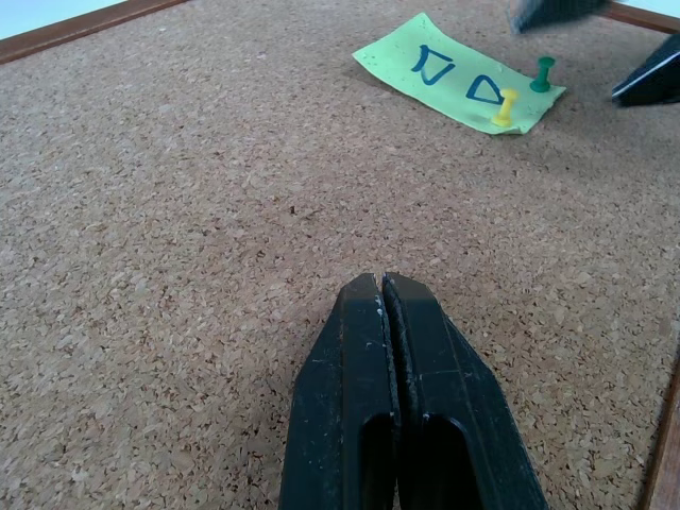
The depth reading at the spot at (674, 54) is 11.7 centimeters.
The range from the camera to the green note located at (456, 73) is 18.0 centimeters.
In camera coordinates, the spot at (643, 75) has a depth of 12.2 centimeters.
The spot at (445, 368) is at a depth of 6.6 centimeters.
